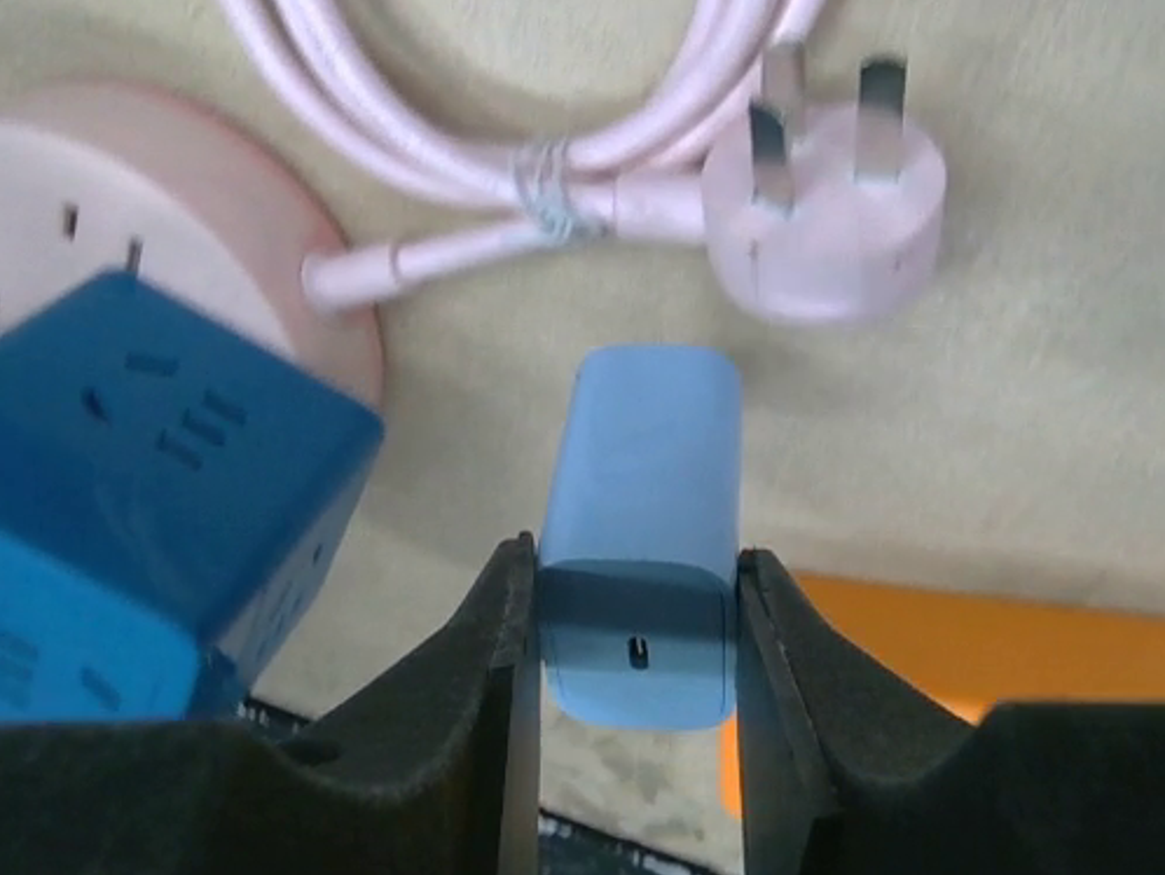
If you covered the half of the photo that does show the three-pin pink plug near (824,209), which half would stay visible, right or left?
Left.
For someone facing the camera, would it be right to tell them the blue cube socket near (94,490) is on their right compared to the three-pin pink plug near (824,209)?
Yes.
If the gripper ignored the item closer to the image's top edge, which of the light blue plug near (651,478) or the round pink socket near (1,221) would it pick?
The light blue plug.
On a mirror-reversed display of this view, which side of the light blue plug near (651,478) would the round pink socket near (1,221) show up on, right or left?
Right.
